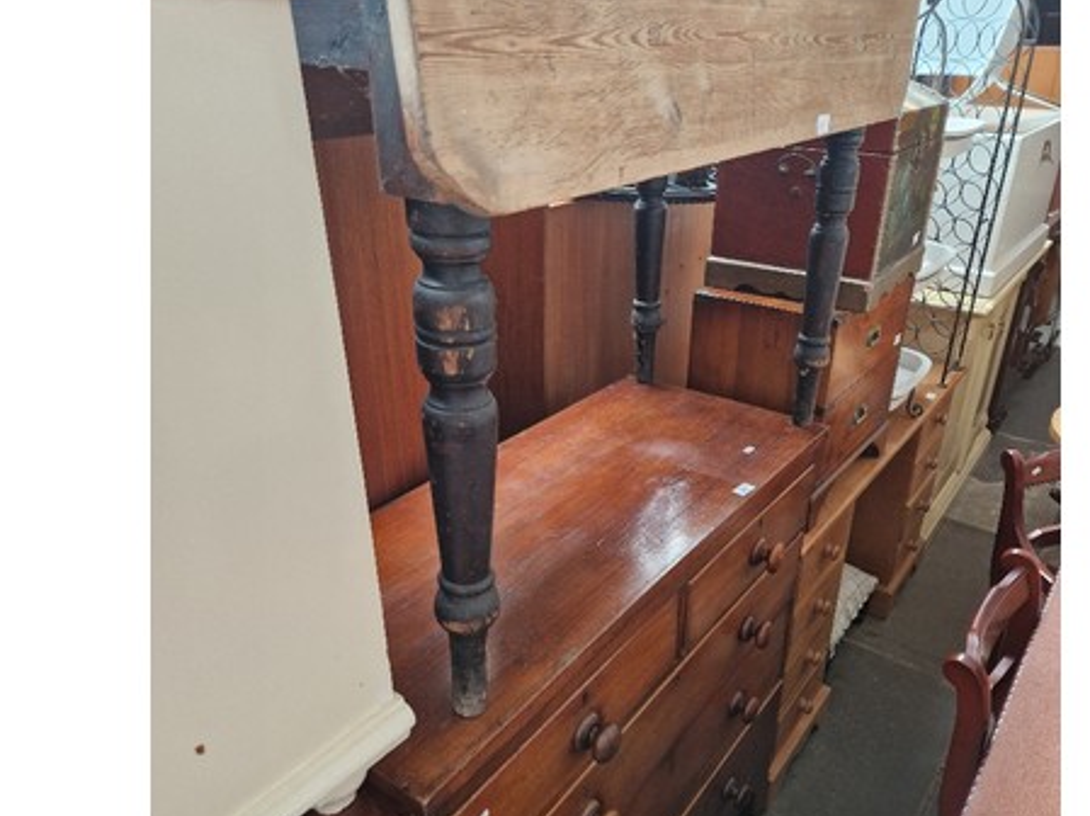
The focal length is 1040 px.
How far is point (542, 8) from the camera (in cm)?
82.1
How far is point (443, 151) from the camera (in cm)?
77.6
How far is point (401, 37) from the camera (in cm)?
74.5
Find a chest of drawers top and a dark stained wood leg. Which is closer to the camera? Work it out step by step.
Chest of drawers top: pixel (576, 559), depth ≈ 127.6 cm
Dark stained wood leg: pixel (460, 431), depth ≈ 90.6 cm
Depths: 90.6 < 127.6
Answer: dark stained wood leg
